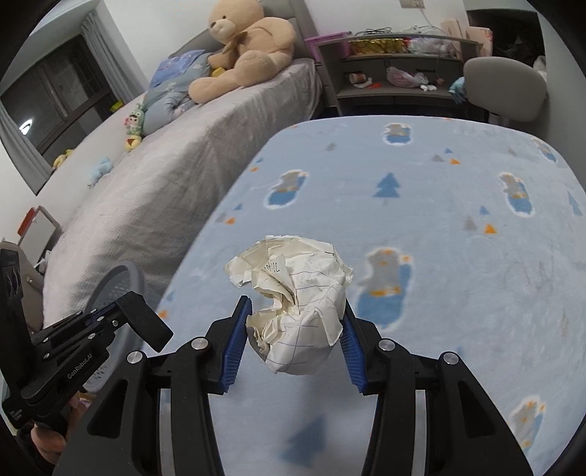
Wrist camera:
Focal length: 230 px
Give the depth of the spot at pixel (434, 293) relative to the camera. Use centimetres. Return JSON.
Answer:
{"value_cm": 17.2}
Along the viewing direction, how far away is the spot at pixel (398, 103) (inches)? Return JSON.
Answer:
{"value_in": 42.1}
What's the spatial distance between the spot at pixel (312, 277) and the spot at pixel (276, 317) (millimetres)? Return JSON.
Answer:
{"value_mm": 26}
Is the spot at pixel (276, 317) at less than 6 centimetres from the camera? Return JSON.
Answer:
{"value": false}
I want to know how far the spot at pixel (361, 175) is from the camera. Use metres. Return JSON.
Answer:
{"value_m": 0.298}
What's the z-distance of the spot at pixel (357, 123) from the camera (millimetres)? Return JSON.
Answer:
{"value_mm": 400}
